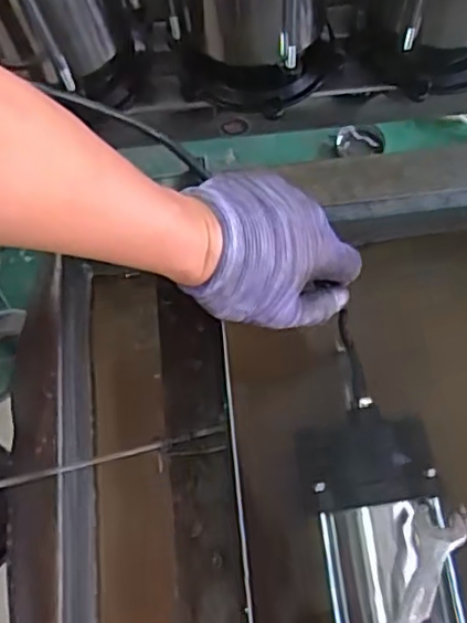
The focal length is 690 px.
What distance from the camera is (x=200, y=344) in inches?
20.27

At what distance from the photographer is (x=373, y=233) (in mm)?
611

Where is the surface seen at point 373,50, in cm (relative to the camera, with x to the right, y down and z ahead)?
(12.4, -23.1, 57.5)

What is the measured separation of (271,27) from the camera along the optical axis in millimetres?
534

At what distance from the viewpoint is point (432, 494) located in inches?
22.52

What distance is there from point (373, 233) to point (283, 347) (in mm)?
160

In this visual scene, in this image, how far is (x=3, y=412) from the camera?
137.5 cm

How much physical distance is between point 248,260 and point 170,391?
12.7 centimetres

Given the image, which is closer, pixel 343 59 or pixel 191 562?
pixel 191 562

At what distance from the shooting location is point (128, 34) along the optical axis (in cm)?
59.5

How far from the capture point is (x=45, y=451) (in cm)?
49.2

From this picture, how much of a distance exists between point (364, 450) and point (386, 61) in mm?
334

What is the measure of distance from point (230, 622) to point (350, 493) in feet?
0.541

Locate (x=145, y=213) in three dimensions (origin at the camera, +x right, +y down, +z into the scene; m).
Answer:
(-0.048, -0.055, 0.381)

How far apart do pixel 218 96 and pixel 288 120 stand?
73 mm

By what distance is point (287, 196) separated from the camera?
1.524ft

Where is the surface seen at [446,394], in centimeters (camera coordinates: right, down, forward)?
(18.9, 7.2, 60.5)

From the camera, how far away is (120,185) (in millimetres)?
367

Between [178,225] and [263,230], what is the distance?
65 mm
